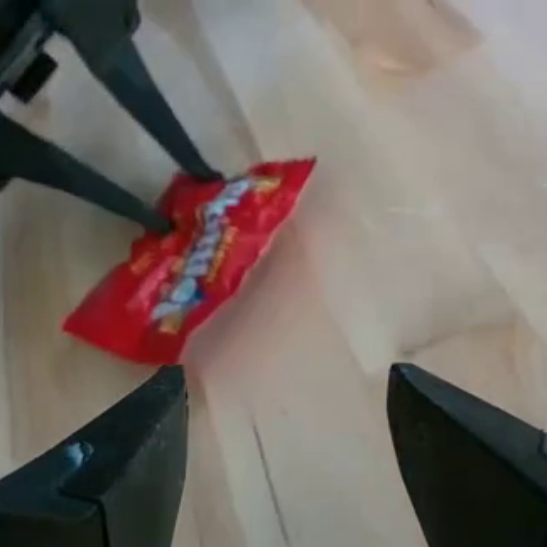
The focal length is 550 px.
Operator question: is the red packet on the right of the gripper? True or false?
False
